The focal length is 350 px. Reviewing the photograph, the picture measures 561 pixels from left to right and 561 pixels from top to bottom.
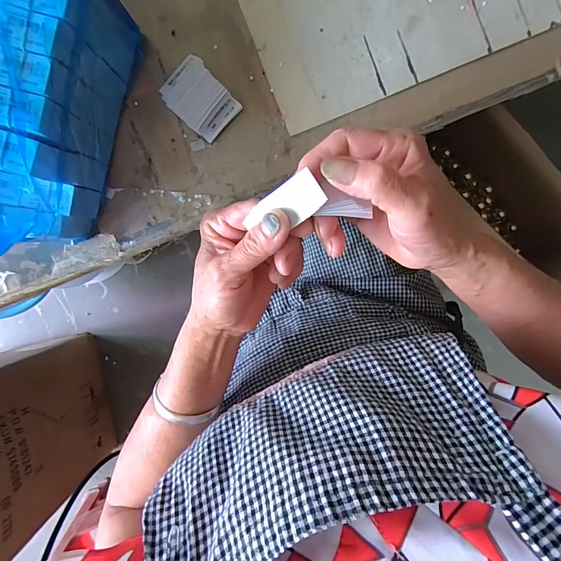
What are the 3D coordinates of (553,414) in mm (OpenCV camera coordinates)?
(144, 71, 182)

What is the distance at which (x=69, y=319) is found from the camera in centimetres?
99.4

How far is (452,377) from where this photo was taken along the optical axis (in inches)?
8.06

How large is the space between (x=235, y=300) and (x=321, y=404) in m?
0.084

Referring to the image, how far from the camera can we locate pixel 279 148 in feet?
0.906

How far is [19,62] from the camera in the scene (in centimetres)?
20.3

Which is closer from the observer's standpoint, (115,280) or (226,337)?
(226,337)

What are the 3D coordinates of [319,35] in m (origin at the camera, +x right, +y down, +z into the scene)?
(0.030, -0.191, 0.270)

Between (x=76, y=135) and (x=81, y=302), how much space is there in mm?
885

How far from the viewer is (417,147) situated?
7.63 inches

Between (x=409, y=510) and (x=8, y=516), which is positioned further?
(x=8, y=516)

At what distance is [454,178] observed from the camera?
2.859 feet

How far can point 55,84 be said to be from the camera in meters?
0.207

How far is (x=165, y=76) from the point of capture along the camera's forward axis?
0.898 ft

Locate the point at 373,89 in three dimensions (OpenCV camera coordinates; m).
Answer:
(0.073, -0.150, 0.272)

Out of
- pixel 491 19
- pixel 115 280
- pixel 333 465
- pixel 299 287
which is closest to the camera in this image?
pixel 333 465

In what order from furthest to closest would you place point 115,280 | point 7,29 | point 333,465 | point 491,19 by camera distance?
1. point 115,280
2. point 491,19
3. point 7,29
4. point 333,465

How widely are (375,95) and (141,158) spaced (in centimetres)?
19.3

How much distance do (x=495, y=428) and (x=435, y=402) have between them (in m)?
0.030

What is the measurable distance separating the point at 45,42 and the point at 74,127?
0.047 metres

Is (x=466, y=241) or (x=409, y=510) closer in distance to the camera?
(x=409, y=510)

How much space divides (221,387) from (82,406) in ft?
2.552

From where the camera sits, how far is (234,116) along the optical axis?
0.899 feet
